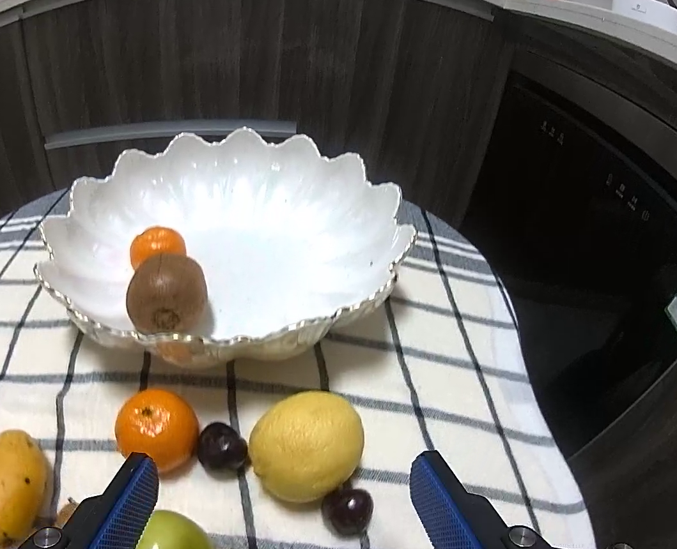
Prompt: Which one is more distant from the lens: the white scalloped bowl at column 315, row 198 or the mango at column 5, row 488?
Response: white scalloped bowl

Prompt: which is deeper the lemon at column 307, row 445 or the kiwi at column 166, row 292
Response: kiwi

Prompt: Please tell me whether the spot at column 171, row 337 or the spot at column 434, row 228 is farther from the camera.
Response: spot at column 434, row 228

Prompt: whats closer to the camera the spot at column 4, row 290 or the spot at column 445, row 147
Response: spot at column 4, row 290

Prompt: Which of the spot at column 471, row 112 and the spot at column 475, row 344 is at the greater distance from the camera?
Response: spot at column 471, row 112

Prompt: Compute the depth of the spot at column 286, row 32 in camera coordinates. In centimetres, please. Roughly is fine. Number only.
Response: 65

